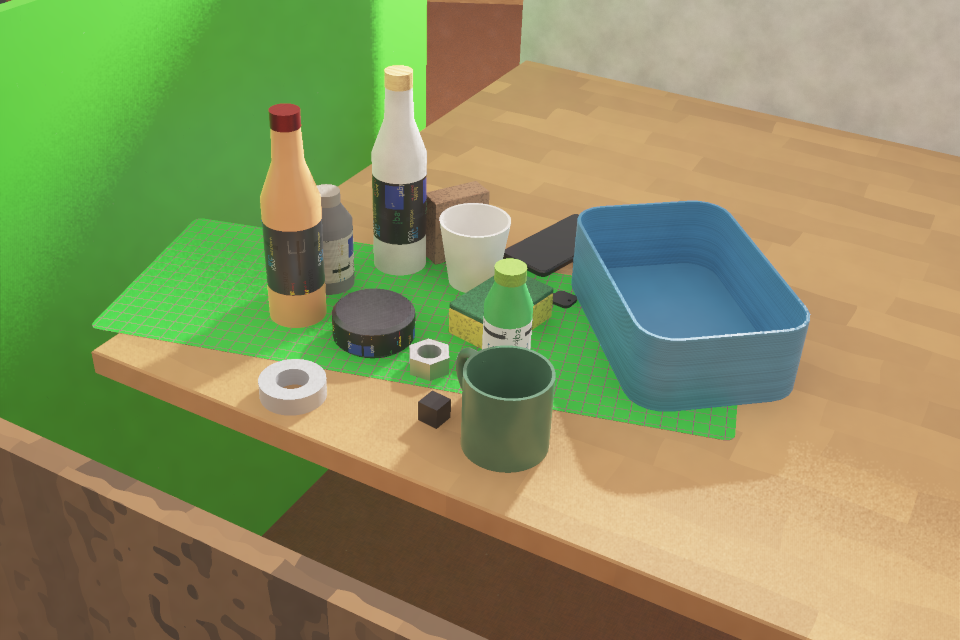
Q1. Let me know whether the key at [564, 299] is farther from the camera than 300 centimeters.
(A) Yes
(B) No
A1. B

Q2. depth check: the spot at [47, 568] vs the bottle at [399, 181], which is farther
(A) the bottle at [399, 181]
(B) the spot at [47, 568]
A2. A

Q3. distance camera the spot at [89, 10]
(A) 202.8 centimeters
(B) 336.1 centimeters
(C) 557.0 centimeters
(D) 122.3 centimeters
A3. D

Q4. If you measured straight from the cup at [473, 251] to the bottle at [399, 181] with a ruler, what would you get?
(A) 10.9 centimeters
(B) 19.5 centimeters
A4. A

